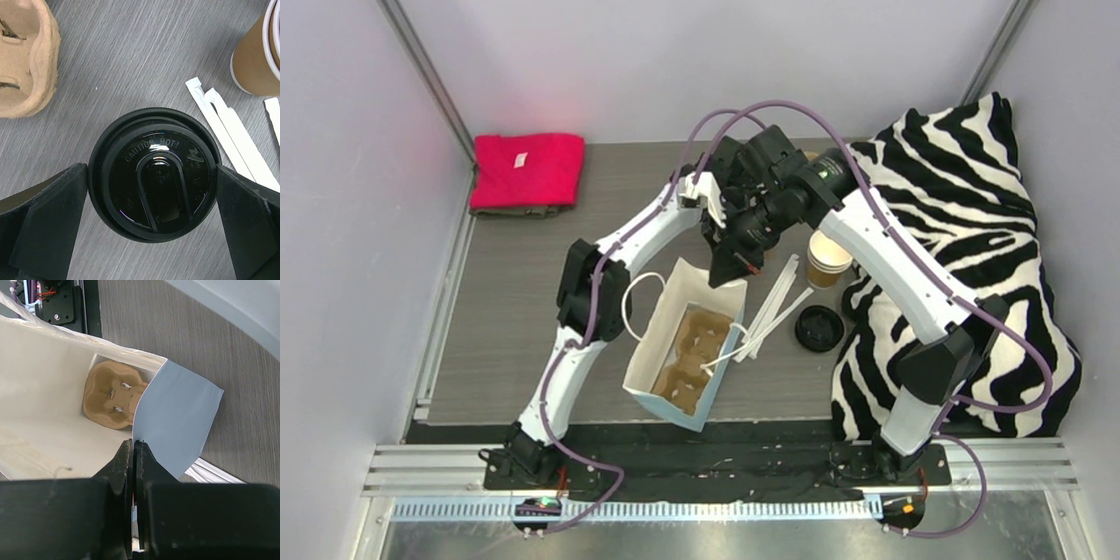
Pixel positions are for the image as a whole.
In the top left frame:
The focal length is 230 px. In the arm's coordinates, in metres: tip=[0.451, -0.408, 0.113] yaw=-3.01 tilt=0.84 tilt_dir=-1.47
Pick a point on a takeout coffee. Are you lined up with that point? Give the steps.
Takeout coffee: at (155, 184)
Where the gripper would land if it went straight down: (150, 169)
Offset right in the picture ≈ 0.002 m
Offset up in the picture ≈ -0.006 m
Picture right, in the arm's axes = (cos(yaw), sin(yaw)) = (cos(-3.01), sin(-3.01)) = (-0.991, -0.131)
Picture up, in the arm's axes = (-sin(yaw), cos(yaw)) = (0.131, -0.991)
Move = offset right · picture right + offset up · picture up = 0.002 · (-0.991, -0.131) + (-0.006) · (0.131, -0.991) = (-0.003, 0.006) m
New position = tip + move = (0.451, -0.408) + (-0.003, 0.006) = (0.448, -0.402) m
Length of the move = √((-0.003)² + 0.006²) = 0.007 m
Lined up (within 0.02 m)? 0.007 < 0.02, so yes
